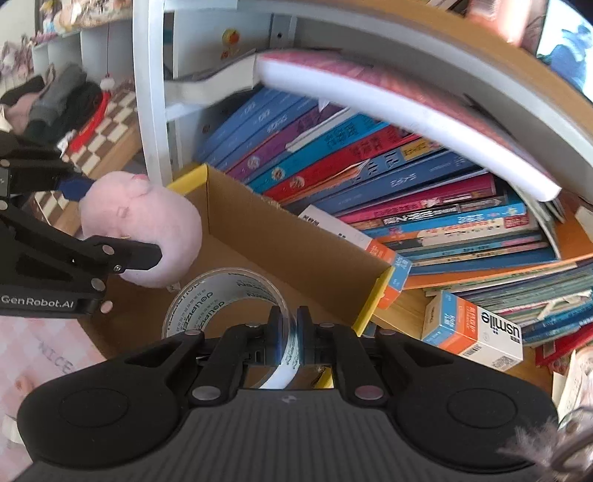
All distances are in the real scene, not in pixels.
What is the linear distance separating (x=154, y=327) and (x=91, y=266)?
8.18 inches

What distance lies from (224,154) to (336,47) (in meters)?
0.261

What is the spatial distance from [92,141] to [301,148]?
0.335 meters

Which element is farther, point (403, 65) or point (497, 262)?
point (403, 65)

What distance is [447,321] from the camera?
255 millimetres

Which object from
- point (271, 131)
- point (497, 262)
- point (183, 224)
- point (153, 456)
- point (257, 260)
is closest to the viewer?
point (153, 456)

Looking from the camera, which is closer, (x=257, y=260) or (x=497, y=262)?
(x=497, y=262)

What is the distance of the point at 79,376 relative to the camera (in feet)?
0.167

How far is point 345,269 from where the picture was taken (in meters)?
0.270

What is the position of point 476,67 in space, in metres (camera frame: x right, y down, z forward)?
(0.176, -0.167, 0.171)

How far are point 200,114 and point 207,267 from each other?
24.6 centimetres

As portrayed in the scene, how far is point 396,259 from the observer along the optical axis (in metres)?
0.303

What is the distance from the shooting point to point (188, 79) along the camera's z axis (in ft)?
0.943

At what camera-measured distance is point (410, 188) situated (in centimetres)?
26.1

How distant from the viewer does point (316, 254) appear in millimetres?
282

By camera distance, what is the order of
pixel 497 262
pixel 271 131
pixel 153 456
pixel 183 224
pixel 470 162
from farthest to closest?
pixel 271 131, pixel 497 262, pixel 470 162, pixel 183 224, pixel 153 456

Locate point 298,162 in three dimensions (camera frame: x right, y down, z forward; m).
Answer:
(0.013, -0.101, 0.321)

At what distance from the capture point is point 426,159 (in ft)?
0.767

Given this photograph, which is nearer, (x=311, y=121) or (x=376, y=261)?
(x=376, y=261)

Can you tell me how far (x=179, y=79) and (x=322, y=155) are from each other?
0.695ft

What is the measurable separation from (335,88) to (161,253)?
141 millimetres

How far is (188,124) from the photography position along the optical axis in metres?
0.388

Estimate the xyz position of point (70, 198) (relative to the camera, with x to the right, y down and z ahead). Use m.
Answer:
(-0.144, -0.033, 0.140)
